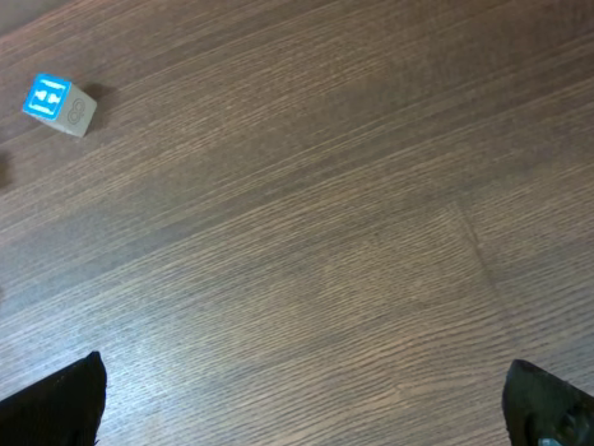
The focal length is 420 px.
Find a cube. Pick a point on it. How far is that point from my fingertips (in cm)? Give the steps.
Where the fingertips would meet: pixel (303, 379), depth ≈ 9.5 cm
Cube: pixel (60, 106), depth ≈ 28.6 cm
Ahead = object depth - fingertip depth = 28.6 - 9.5 = 19.1 cm
Right of the fingertips ≈ -17.0 cm
Down from the fingertips ≈ -12.0 cm
Straight-line distance = √(ahead² + right² + down²) = √(19.1² + (-17.0)² + (-12.0)²) = 28.2 cm
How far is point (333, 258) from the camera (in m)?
0.266
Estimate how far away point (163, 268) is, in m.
0.282
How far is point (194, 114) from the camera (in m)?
0.304
